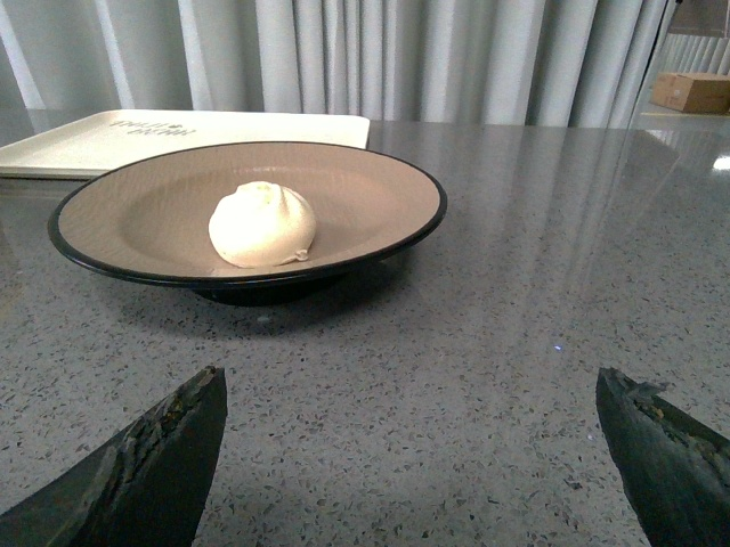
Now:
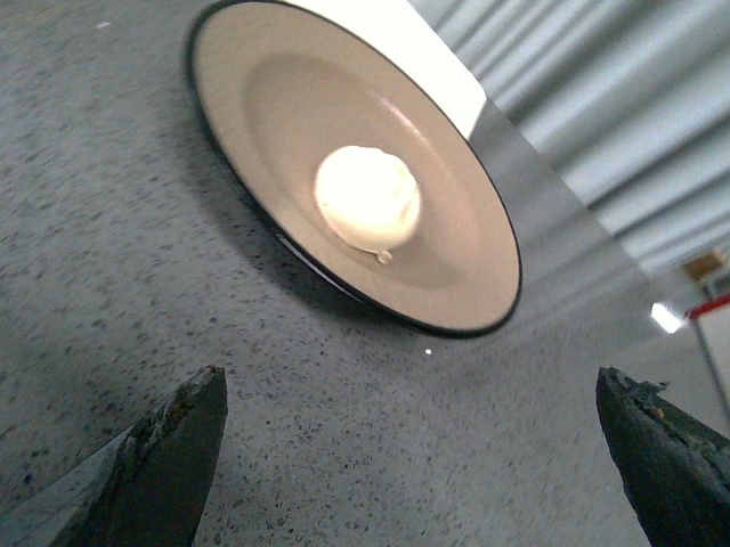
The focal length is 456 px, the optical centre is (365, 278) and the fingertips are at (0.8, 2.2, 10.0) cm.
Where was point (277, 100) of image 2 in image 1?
[163, 222]
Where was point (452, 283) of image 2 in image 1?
[376, 232]
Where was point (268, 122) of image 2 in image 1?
[159, 238]
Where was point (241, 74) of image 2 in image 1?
[110, 222]
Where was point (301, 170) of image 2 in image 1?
[205, 250]
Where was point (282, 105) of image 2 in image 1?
[168, 223]
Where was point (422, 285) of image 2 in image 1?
[352, 246]
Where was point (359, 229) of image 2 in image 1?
[263, 248]
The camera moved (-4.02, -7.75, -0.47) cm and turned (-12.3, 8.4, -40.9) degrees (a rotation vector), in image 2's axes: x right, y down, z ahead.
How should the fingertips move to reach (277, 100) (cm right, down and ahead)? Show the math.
Same point in image 1: (163, 222)
Lens distortion: small
Without the rotation = (163, 222) rotated by (12.3, -8.4, 40.9) degrees = (201, -48)
Shift in y = -48 - 100 = -148 px
Pixels from centre = -48 - 278 = -326 px
Depth = (focal length * move down - pixels from centre * move ahead) / shift = (456 * (-7.75) - (-326) * (-0.47)) / (-148) = (-3534 - 153.22) / (-148) = -3687.22 / (-148) = 24.9 cm
Right of the camera = (x - centre x) * depth / focal length = (277 - 365) * 24.9 / 456 = -4.8 cm
Down from the camera = (y - centre y) * depth / focal length = (100 - 278) * 24.9 / 456 = -9.7 cm
Offset = (right, down, depth) - fingertips = (-4.8, -9.7, 24.9) - (0.8, 2.2, 10.0) = (-5.6, -11.9, 14.9) cm
Between the fingers? no
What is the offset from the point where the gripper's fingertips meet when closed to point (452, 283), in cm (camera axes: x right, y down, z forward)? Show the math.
Same point in image 1: (376, 232)
Lens distortion: small
Without the rotation = (376, 232) rotated by (12.3, -8.4, 40.9) degrees = (377, 134)
Shift in y = 134 - 283 = -149 px
Pixels from centre = 134 - 278 = -144 px
Depth = (focal length * move down - pixels from centre * move ahead) / shift = (456 * (-7.75) - (-144) * (-0.47)) / (-149) = (-3534 - 67.68) / (-149) = -3601.68 / (-149) = 24.2 cm
Right of the camera = (x - centre x) * depth / focal length = (452 - 365) * 24.2 / 456 = 4.6 cm
Down from the camera = (y - centre y) * depth / focal length = (283 - 278) * 24.2 / 456 = 0.3 cm
Offset = (right, down, depth) - fingertips = (4.6, 0.3, 24.2) - (0.8, 2.2, 10.0) = (3.8, -1.9, 14.2) cm
Between the fingers? no
